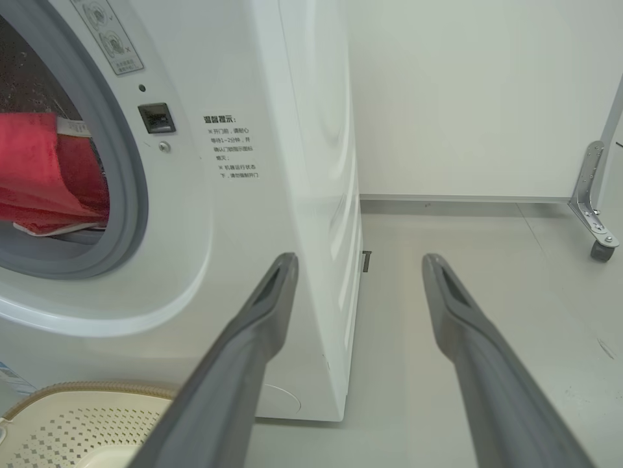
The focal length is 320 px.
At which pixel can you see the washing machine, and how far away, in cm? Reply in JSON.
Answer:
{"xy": [270, 195], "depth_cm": 24.8}

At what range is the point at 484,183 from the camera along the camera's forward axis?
77.5cm

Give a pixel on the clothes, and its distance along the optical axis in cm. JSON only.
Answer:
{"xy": [4, 169], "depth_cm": 27.2}

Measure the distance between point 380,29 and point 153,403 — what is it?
757 millimetres

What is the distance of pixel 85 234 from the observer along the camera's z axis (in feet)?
1.31

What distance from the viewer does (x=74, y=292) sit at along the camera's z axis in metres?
0.39

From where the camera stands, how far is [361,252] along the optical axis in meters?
0.81

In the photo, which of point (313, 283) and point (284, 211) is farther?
point (313, 283)

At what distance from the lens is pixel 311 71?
0.30 metres

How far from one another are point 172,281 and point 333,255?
0.18 metres

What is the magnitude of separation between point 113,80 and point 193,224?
118mm

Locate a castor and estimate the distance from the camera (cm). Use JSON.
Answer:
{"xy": [601, 250], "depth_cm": 63.1}

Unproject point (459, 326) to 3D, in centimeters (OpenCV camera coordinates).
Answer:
(3.9, 2.4, 7.8)

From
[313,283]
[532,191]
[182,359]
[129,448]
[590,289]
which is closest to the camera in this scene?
[313,283]

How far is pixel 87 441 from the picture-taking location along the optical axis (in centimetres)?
47.4

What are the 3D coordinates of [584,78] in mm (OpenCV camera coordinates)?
(553, -320, 593)

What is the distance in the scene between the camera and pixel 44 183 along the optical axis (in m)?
0.29

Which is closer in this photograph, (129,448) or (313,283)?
(313,283)

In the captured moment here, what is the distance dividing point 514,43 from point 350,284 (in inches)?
22.40

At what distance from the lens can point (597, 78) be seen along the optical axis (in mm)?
587
